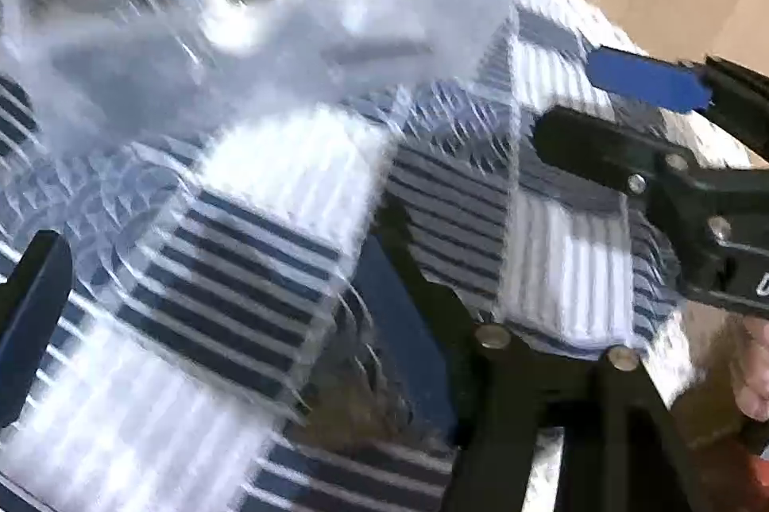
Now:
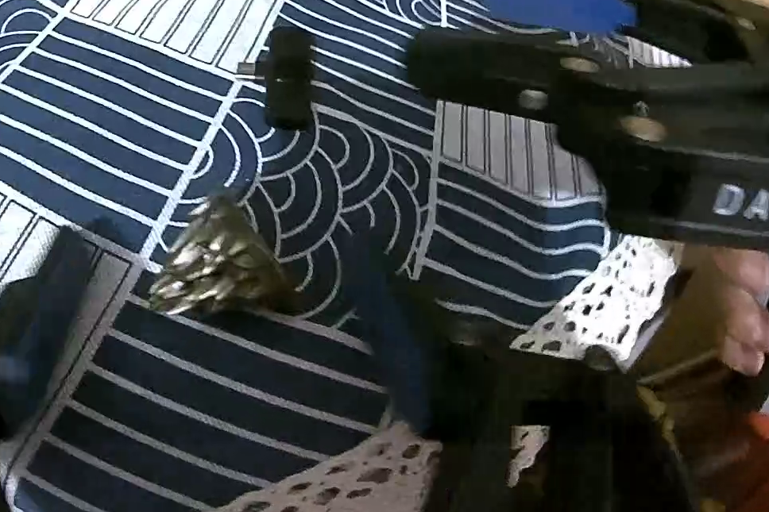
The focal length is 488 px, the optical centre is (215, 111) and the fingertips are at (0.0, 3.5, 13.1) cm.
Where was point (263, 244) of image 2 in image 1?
[369, 391]
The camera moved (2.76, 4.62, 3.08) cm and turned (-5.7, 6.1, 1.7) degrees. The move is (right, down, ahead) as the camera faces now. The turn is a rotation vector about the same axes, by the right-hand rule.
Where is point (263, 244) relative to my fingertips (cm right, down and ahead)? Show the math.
Same point in image 1: (369, 391)
Lens distortion: too large to triangulate
Estimated depth ≈ 11.4 cm
Right of the camera = (x − centre x) × depth ÷ focal length = (263 − 215) × 11.4 ÷ 488 = 1.1 cm
Down from the camera = (y − centre y) × depth ÷ focal length = (244 − 111) × 11.4 ÷ 488 = 3.1 cm
From the fingertips = (right, down, depth) − fingertips = (1.1, 3.1, 11.4) − (0.0, 3.5, 13.1) = (1.1, -0.4, -1.7) cm
Between the fingers? yes
